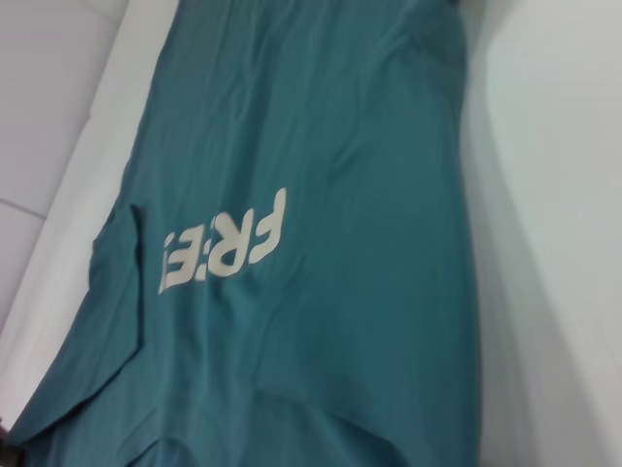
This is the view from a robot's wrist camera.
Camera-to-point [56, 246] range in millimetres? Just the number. 829
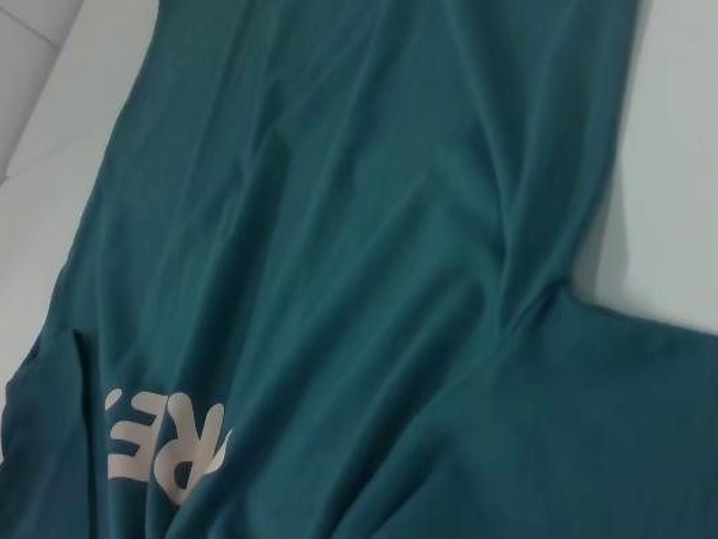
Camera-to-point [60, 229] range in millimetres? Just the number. 722
